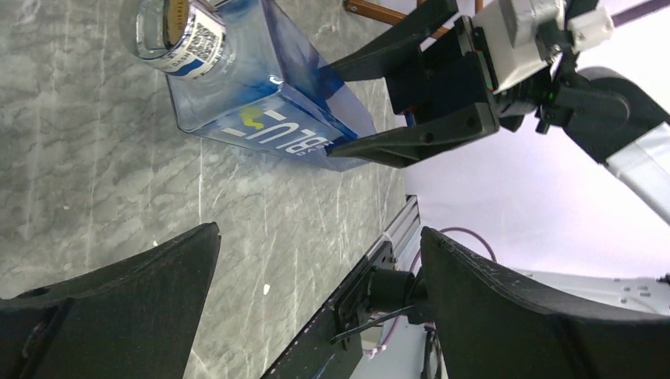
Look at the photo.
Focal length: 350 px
Could you estimate how far the bottle at 250,100 is from the camera in mm? No need to be exact. Answer in JSON.
Answer:
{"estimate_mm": 164}
Estimate how far from the lens pixel 625,120 is. Answer in mm. No need to be exact. Answer in JSON.
Answer:
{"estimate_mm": 277}
What's the range from the camera to pixel 634,111 in mm? No need to be exact. Answer in JSON.
Answer:
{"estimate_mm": 278}
between pixel 394,207 and pixel 342,187 which is further from camera
Answer in JSON.
Answer:
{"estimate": "pixel 394,207"}
